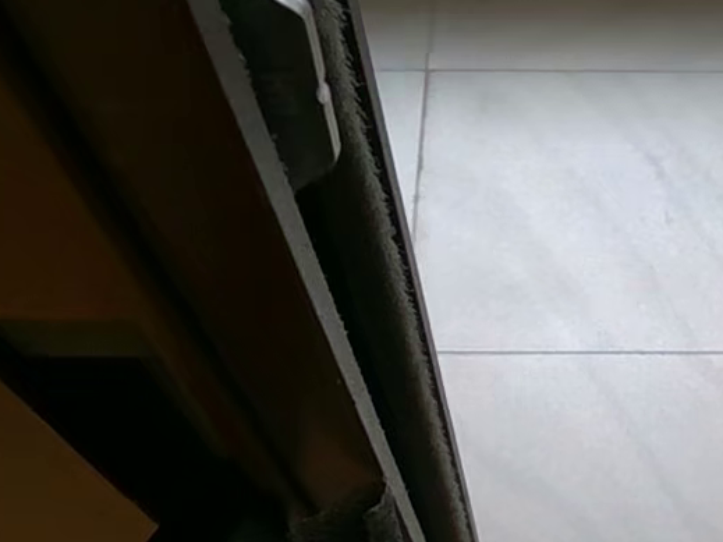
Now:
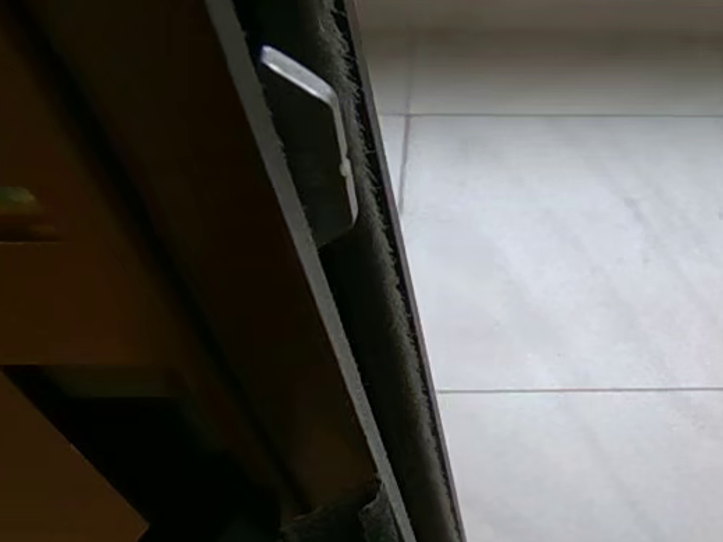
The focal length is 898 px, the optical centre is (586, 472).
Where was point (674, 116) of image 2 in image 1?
[699, 71]
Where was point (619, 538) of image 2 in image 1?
[640, 502]
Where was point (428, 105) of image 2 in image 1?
[448, 60]
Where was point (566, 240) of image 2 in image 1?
[588, 199]
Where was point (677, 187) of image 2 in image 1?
[701, 145]
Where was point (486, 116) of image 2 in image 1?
[507, 70]
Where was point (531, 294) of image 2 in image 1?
[552, 254]
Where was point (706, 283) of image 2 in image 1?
out of view
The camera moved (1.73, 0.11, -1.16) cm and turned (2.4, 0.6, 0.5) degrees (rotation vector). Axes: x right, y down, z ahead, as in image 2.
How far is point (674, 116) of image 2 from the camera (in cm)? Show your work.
In image 1: (699, 71)
Lens distortion: small
Corrected for the turn = (699, 71) rotated by (-2.4, -0.6, -0.5) degrees = (684, 115)
Disparity in x = 684 − 674 = 10 px
Pixels from centre = 684 − 586 = 98 px
Depth = (focal length × move right − pixels from centre × move ahead) ÷ disparity = (898 × 1.73 − 98 × (-1.16)) ÷ 10 = (1553.54 − (-113.68)) ÷ 10 = 1667.22 ÷ 10 = 166.7 cm
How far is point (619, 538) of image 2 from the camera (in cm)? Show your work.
In image 1: (640, 502)
Lens distortion: small
Corrected for the turn = (640, 502) rotated by (-2.4, -0.6, -0.5) degrees = (631, 539)
Disparity in x = 631 − 619 = 12 px
Pixels from centre = 631 − 586 = 45 px
Depth = (focal length × move right − pixels from centre × move ahead) ÷ disparity = (898 × 1.73 − 45 × (-1.16)) ÷ 12 = (1553.54 − (-52.2)) ÷ 12 = 1605.74 ÷ 12 = 133.8 cm
